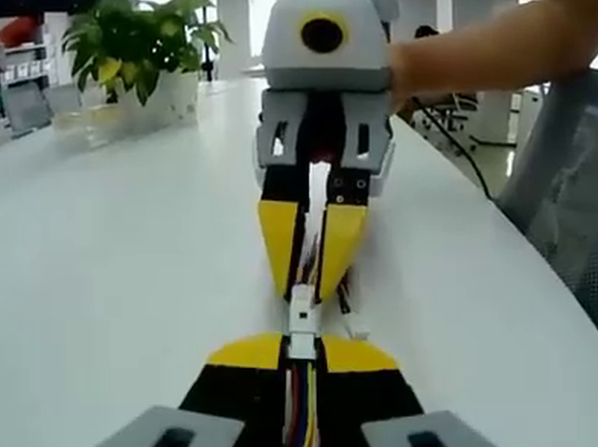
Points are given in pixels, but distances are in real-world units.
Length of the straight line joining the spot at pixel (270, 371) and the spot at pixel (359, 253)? About 15.8 centimeters, straight-line.
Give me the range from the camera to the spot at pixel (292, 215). The depth is 15.8 centimeters.
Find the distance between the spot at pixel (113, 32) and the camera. The spot at pixel (113, 32) sits about 48.5 centimeters away.
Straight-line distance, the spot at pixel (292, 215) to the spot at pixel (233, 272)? 8.4 centimeters or so.
